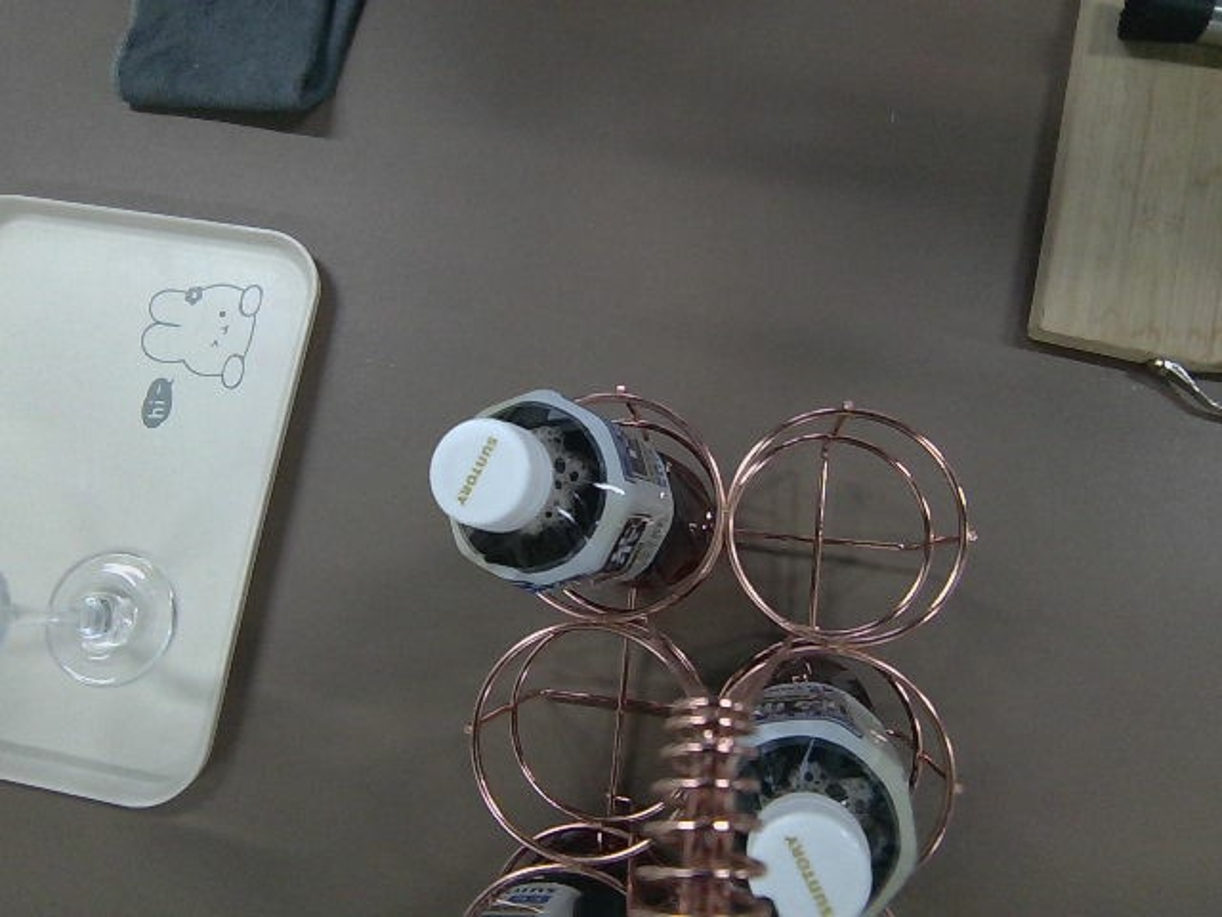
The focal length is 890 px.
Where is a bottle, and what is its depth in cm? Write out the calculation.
Location: (558, 495)
Endpoints: (529, 588), (607, 421)
Apparent size = sqrt((607 - 529)^2 + (588 - 421)^2) = 184 px
Real size: about 6.3 cm
Depth = focal length * real size / apparent size = 890 * 6.3 / 184 = 30.5 cm
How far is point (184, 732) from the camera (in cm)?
45.3
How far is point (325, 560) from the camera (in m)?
0.47
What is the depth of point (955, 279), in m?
0.47
